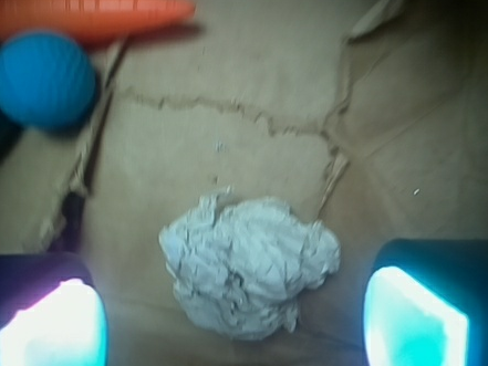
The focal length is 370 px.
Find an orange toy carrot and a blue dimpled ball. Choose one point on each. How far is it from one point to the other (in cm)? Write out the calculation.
Orange toy carrot: at (94, 13), depth: about 14.9 cm
Blue dimpled ball: at (43, 80), depth: about 13.4 cm
Difference across the image: about 3.3 cm
Depth difference = 14.9 - 13.4 = 1.5 cm
Distance = sqrt(difference across the image^2 + depth difference^2) = sqrt(3.3^2 + 1.5^2) = 3.6 cm
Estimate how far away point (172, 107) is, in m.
0.16
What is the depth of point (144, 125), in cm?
16.3
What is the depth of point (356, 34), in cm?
13.3
